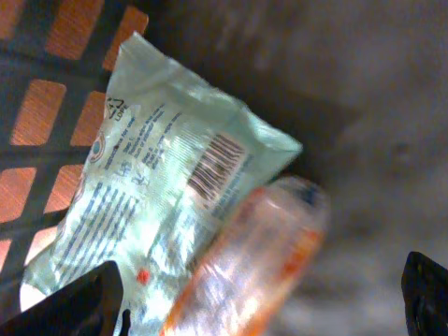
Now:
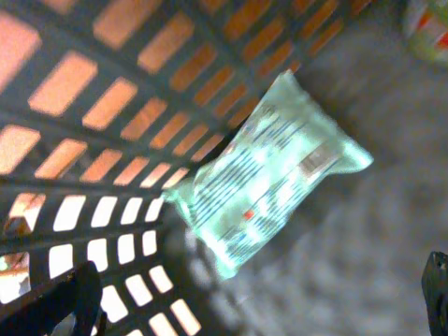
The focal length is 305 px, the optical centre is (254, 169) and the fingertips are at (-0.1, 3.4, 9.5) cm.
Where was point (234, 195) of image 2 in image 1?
[113, 252]
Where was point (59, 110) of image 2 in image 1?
out of view
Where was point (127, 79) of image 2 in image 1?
out of view
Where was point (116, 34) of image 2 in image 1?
out of view
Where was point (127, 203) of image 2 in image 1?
out of view
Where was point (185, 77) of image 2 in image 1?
out of view
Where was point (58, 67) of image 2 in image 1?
out of view
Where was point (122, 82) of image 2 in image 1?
out of view
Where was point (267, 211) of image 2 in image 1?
[166, 264]
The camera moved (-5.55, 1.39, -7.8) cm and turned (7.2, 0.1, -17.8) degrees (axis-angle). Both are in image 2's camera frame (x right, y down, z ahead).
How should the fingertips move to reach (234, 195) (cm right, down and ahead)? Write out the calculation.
Match in image 1: (113, 252)
Lens distortion: small
Corrected for the turn = (113, 252) rotated by (-7.2, -0.1, 17.8) degrees = (82, 244)
Parallax in x = 82 - 234 = -152 px
Pixels from centre = 82 - 254 = -172 px
Depth = (focal length * move right - pixels from centre * move ahead) / parallax = (305 * (-5.55) - (-172) * (-7.8)) / (-152) = (-1692.75 - 1341.6) / (-152) = -3034.35 / (-152) = 20.0 cm
Right of the camera = (x - centre x) * depth / focal length = (234 - 254) * 20.0 / 305 = -1.3 cm
Down from the camera = (y - centre y) * depth / focal length = (195 - 169) * 20.0 / 305 = 1.7 cm
Offset = (right, down, depth) - fingertips = (-1.3, 1.7, 20.0) - (-0.1, 3.4, 9.5) = (-1.2, -1.7, 10.5) cm
Would the fingertips close on that exact spot? no
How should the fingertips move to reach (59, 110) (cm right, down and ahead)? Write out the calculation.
Match in image 1: out of view, so can't triangulate
Depth by eye ≈ 11.8 cm
Right of the camera ≈ -7.7 cm
Down from the camera ≈ -2.3 cm
Offset = (right, down, depth) - fingertips = (-7.7, -2.3, 11.8) - (-0.1, 3.4, 9.5) = (-7.6, -5.7, 2.3) cm
Would the fingertips close on that exact spot? no
